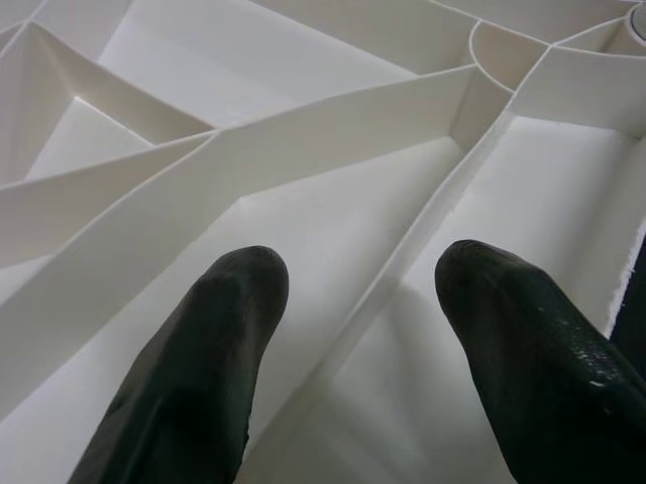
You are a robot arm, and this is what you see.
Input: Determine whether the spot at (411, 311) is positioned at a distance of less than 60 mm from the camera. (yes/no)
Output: No.
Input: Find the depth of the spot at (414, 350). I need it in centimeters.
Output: 12.0 cm or so.
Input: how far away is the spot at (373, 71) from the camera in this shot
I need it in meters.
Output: About 0.187 m.
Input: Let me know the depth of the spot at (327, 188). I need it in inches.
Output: The depth is 6.4 in.
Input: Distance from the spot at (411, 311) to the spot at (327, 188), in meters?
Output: Just about 0.061 m.
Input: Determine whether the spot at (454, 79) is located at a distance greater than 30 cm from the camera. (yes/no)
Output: No.
